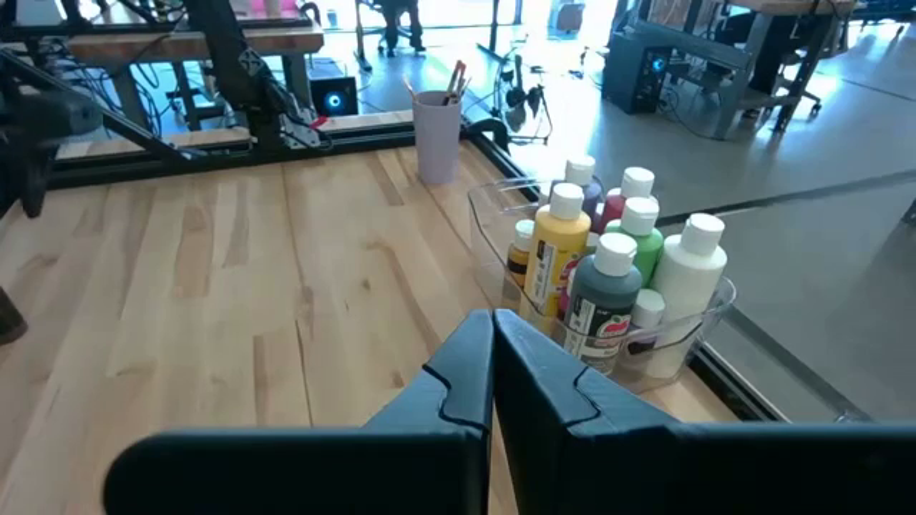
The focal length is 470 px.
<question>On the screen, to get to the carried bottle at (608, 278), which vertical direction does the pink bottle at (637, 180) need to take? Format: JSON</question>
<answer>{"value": "down"}</answer>
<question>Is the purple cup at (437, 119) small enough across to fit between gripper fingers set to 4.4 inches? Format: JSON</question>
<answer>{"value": true}</answer>
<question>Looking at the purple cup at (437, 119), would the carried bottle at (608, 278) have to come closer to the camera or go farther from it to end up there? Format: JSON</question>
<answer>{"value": "farther"}</answer>
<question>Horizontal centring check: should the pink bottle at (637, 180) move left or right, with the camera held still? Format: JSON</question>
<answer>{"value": "left"}</answer>
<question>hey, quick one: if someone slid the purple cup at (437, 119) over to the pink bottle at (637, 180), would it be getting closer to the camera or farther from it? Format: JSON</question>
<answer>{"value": "closer"}</answer>
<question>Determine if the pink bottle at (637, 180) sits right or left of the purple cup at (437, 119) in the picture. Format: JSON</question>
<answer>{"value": "right"}</answer>
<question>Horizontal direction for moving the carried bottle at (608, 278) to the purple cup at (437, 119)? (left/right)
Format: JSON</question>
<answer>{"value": "left"}</answer>
